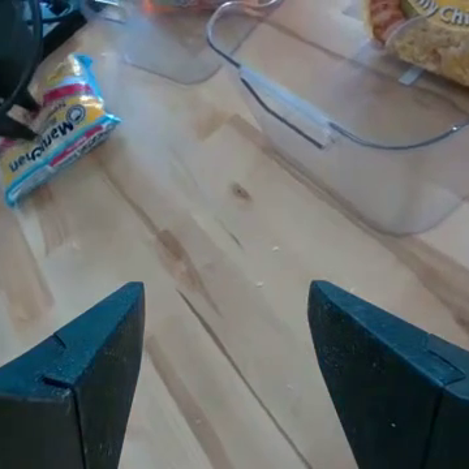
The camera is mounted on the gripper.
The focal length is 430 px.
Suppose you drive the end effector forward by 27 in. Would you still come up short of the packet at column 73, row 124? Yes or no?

no

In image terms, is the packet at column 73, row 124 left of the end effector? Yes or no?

yes

